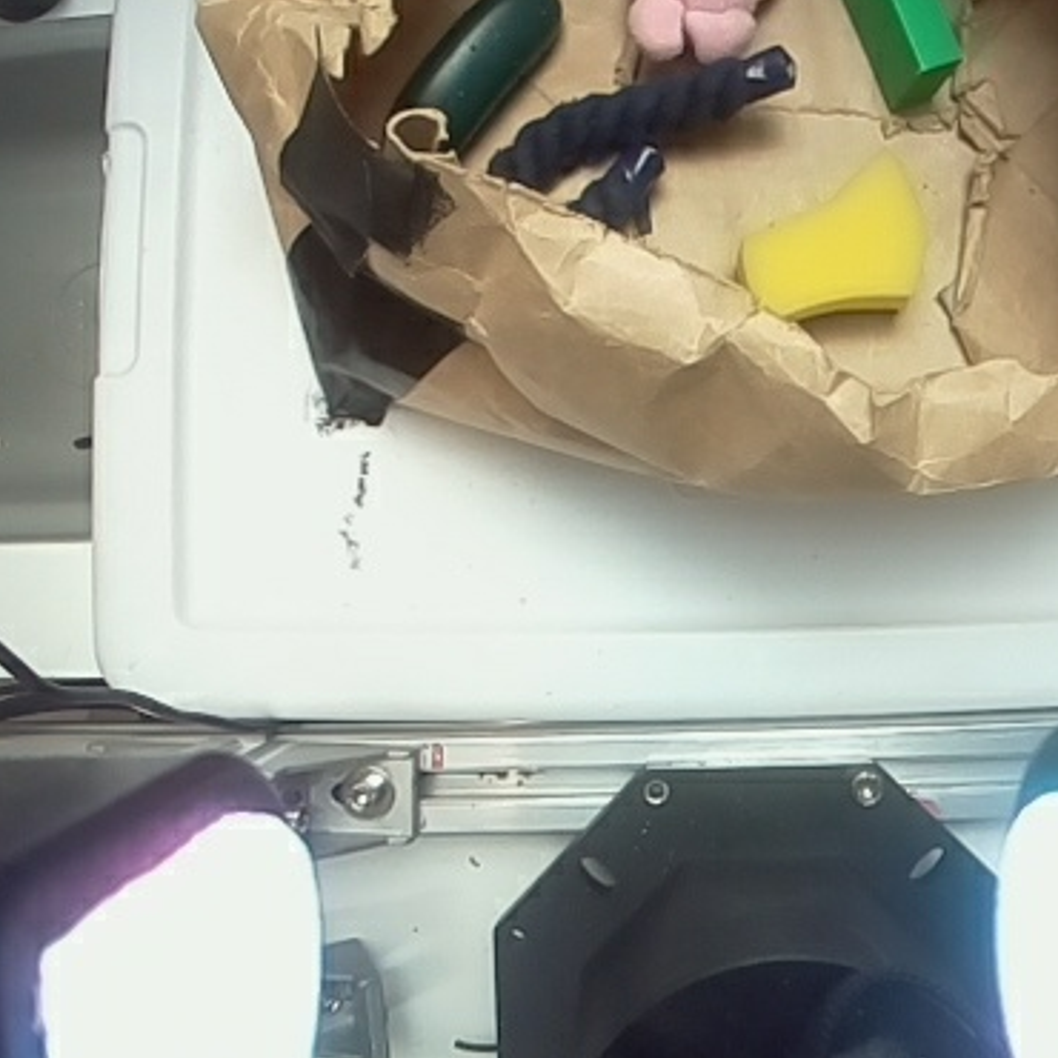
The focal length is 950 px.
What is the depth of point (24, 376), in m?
0.302
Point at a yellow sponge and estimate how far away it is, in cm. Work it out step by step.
Pixel: (844, 255)
Edge pixels: (815, 209), (877, 309)
Size in the image = √((877 − 815)² + (309 − 209)²) = 118 px
True size ≈ 3.3 cm
Distance = focal length × true size ÷ size in the image = 950 × 3.3 ÷ 118 = 26.6 cm
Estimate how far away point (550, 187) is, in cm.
28.7
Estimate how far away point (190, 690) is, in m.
0.284
